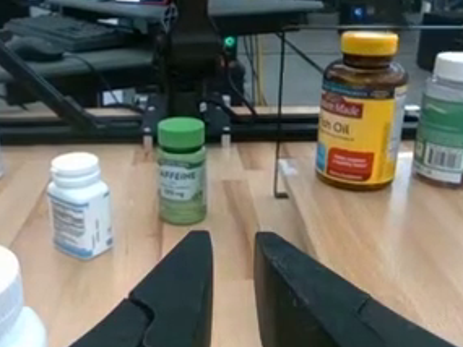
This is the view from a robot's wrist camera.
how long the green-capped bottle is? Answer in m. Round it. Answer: 0.10 metres.
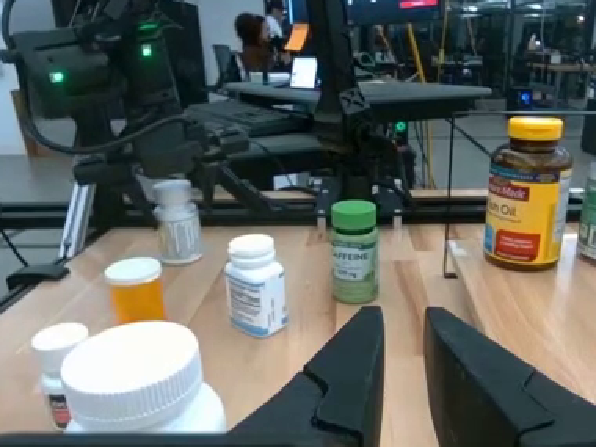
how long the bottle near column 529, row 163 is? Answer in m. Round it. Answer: 0.14 metres.
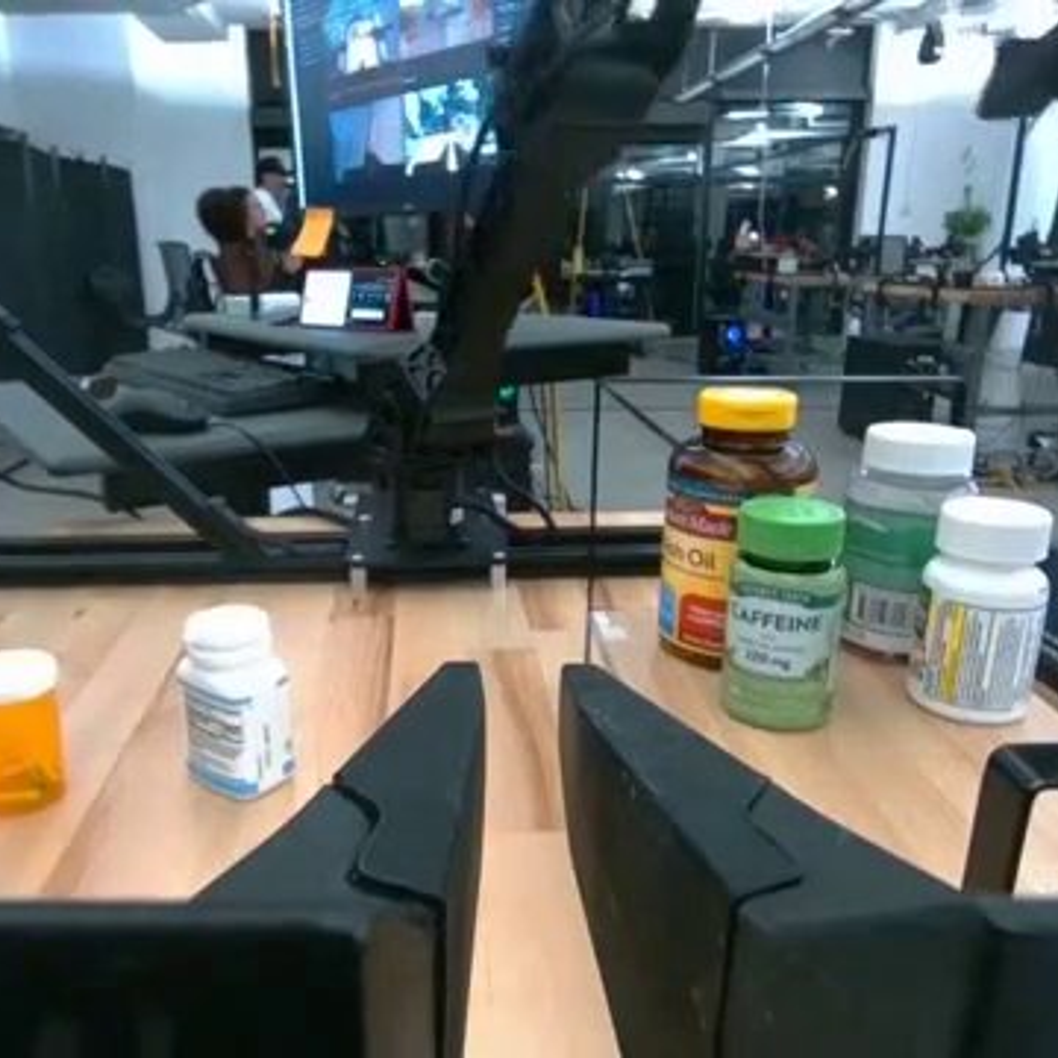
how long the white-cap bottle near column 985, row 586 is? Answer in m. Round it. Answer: 0.10 metres.
